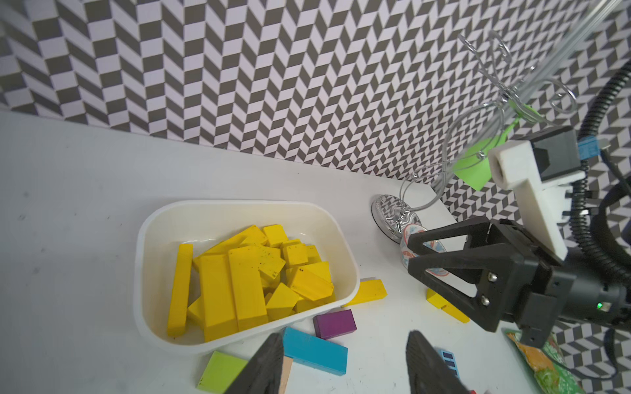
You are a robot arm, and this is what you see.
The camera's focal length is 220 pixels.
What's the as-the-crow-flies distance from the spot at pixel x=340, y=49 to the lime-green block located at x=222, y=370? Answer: Roughly 502 millimetres in a straight line.
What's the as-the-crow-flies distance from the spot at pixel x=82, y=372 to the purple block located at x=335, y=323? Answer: Roughly 258 millimetres in a straight line.
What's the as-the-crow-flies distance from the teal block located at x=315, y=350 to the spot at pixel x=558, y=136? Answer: Roughly 309 millimetres in a straight line.
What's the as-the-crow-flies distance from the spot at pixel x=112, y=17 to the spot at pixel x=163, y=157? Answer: Roughly 172 millimetres in a straight line.
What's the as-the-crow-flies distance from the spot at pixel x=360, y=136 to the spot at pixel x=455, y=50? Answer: Roughly 275 millimetres in a straight line.
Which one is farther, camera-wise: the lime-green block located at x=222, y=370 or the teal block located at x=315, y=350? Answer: Farther: the teal block
